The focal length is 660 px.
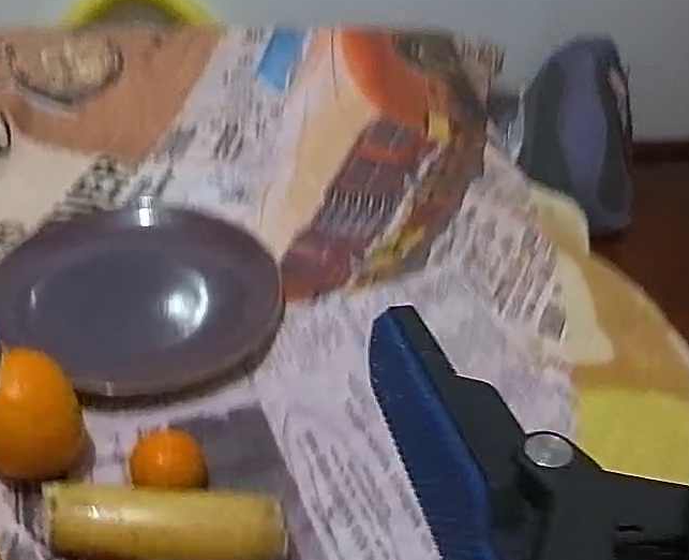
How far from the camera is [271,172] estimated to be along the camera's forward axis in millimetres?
556

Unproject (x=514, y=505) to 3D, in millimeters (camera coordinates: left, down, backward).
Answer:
(-23, 29, -81)

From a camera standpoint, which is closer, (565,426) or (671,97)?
(565,426)

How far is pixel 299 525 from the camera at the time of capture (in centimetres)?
31.2

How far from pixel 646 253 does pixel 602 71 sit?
0.44 m

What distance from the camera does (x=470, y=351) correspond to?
410mm

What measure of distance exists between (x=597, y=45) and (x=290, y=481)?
1.39 m

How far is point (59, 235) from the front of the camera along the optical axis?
44.8 cm

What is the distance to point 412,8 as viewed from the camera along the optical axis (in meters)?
1.45

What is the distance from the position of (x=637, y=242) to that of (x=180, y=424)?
1441 mm

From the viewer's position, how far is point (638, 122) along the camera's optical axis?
1.74 m

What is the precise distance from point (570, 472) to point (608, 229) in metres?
1.50

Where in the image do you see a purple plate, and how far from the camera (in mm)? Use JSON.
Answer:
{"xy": [141, 303], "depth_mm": 423}

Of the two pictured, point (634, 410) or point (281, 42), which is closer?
point (634, 410)

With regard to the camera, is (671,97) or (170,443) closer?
(170,443)

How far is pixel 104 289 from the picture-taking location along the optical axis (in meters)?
0.43

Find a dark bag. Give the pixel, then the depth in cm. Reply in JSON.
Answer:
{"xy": [581, 131], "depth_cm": 141.2}

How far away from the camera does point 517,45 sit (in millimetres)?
1543

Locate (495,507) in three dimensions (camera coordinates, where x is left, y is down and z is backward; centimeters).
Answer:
(-2.0, 2.9, -8.0)
